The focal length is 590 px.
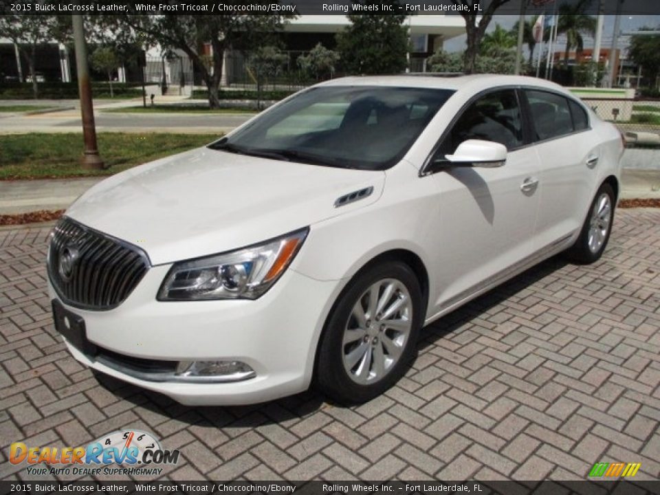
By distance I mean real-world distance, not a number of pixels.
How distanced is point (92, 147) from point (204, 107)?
69.0 ft

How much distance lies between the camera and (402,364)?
11.0ft

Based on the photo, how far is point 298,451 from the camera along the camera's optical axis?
111 inches

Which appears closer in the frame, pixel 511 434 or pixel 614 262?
pixel 511 434

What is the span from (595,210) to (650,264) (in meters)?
0.97

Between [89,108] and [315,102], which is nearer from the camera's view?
[315,102]

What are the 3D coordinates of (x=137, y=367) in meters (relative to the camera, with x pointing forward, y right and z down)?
(2.75, -0.90, 0.56)

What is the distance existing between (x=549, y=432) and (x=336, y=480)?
1155 mm

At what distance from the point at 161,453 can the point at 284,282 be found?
1.03m

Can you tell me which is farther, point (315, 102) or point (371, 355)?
point (315, 102)

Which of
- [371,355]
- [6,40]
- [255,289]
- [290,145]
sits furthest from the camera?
[6,40]

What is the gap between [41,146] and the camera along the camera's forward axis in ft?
41.9

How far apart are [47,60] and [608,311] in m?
69.9

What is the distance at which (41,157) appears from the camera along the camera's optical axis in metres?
11.2

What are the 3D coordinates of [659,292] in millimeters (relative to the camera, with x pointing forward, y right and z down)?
(5016, 2808, 384)

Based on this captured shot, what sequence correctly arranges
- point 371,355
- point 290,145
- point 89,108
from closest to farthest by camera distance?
1. point 371,355
2. point 290,145
3. point 89,108

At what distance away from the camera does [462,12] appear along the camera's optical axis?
19.9 metres

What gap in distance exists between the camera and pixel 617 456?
2.83m

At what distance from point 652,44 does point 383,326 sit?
56193mm

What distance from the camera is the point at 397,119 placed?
3693mm

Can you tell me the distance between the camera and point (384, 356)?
324cm

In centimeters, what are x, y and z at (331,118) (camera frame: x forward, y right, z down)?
(402, 1, -88)

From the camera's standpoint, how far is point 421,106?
3.69m
